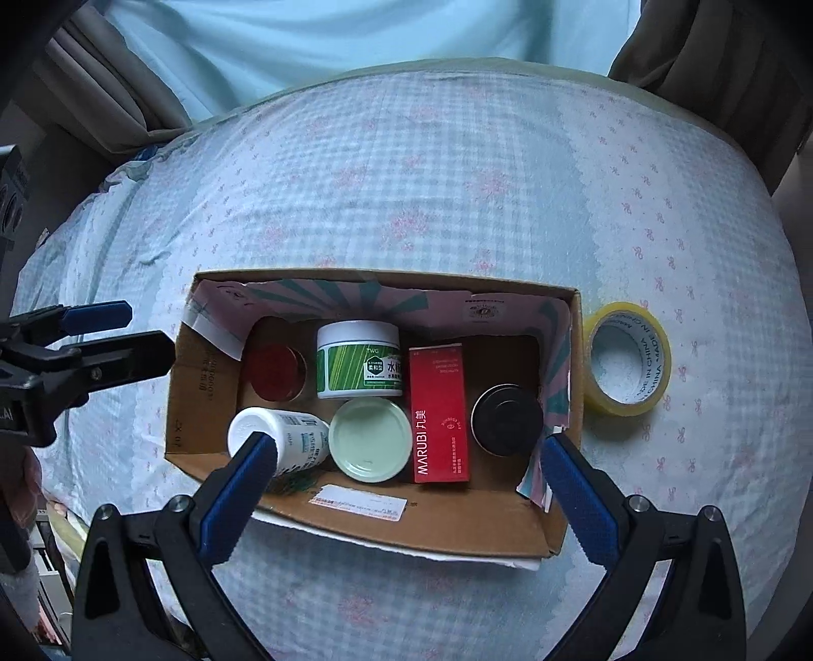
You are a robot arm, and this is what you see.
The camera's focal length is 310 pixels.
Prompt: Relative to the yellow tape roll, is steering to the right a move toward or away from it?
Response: toward

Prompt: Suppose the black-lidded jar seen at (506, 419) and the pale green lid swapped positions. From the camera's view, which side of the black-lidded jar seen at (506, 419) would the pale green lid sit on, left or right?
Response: right

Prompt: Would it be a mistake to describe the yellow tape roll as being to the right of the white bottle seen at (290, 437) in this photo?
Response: no

